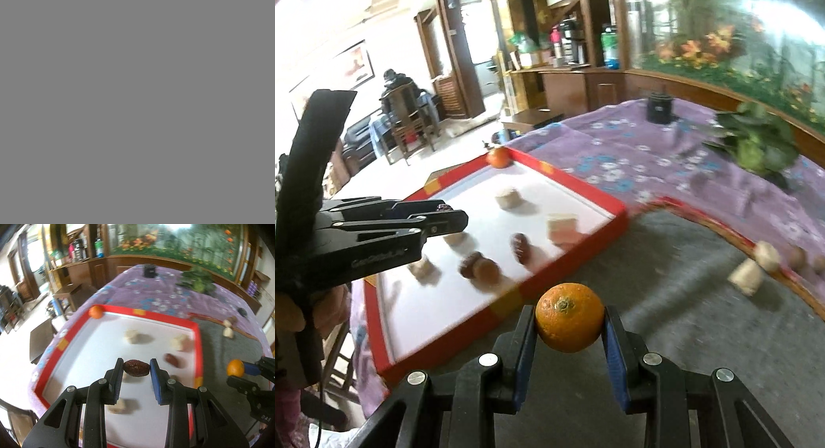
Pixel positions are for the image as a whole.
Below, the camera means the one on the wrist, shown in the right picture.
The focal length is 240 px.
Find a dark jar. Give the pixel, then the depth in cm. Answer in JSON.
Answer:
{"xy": [660, 107], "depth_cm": 43.1}

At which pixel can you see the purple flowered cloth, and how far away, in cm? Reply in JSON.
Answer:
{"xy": [622, 148], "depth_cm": 37.8}

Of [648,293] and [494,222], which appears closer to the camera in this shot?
[648,293]

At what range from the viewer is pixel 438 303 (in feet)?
0.660

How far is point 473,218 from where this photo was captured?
28.6 cm

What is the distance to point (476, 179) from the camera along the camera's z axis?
1.195ft

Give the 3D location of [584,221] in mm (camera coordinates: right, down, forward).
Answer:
(36, -3, 251)

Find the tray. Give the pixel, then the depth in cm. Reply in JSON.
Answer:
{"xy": [562, 184], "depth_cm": 29.8}

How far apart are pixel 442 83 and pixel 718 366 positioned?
4653 millimetres

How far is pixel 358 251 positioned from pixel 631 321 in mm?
185

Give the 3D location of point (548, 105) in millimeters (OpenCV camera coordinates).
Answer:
(-19, -907, 1707)

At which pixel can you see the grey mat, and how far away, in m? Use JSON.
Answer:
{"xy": [700, 307], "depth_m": 0.162}

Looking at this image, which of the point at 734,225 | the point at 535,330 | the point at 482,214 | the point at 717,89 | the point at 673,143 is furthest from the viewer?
the point at 717,89

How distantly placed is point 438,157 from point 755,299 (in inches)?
113.66

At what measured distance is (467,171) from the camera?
37.3 centimetres

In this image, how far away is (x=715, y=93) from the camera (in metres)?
0.868

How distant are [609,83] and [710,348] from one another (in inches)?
60.36

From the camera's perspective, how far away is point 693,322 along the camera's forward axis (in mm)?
155

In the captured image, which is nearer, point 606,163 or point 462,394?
point 462,394

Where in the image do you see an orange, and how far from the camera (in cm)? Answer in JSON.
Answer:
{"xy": [568, 317], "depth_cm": 9.9}

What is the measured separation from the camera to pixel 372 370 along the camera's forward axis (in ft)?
0.496

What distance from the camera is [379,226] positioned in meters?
0.123
